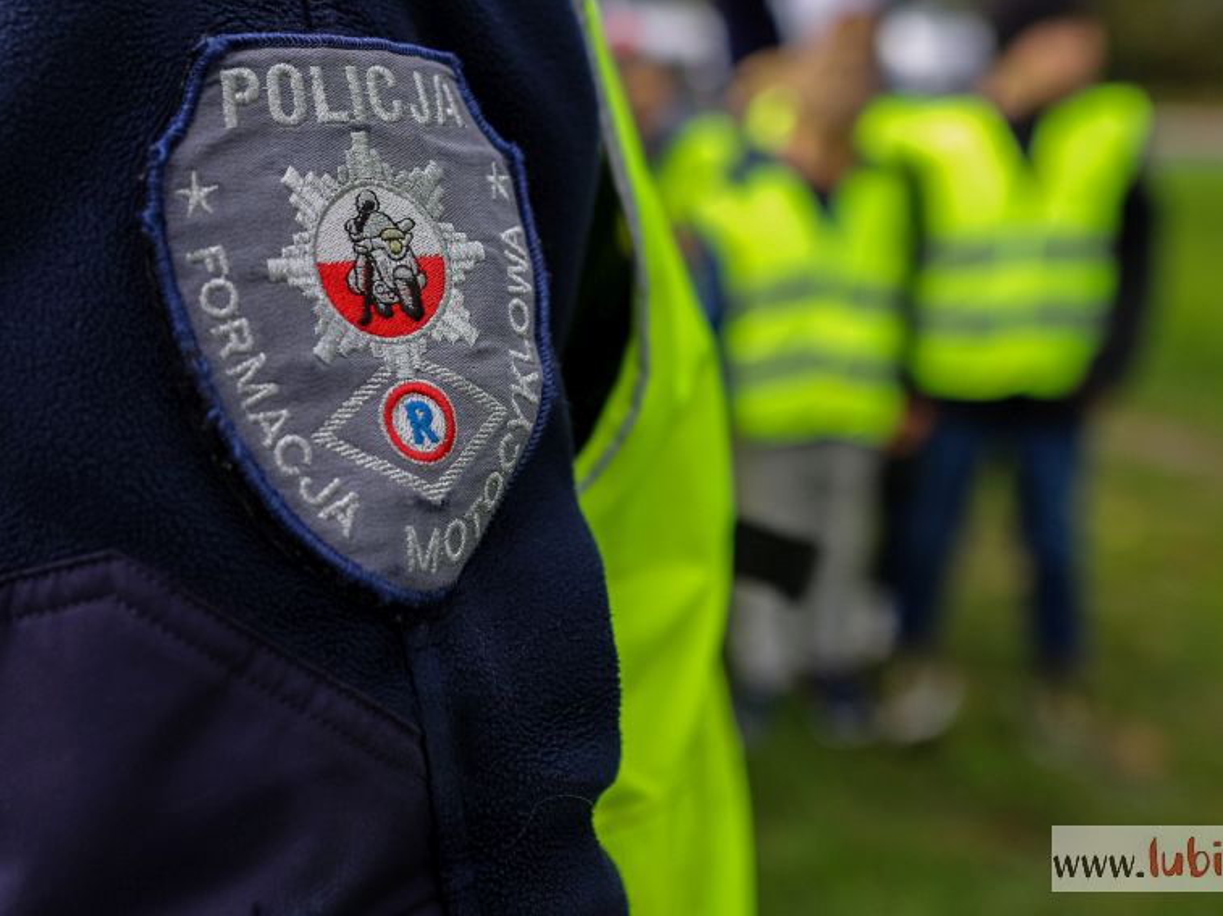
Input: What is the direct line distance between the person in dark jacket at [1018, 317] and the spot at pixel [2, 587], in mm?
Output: 2309 mm.
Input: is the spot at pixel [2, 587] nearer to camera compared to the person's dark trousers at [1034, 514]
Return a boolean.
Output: True
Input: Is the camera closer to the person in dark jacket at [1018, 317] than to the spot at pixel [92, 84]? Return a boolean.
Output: False
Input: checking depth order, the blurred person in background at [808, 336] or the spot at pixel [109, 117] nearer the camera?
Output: The spot at pixel [109, 117].
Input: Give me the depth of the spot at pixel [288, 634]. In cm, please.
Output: 136.9 cm.
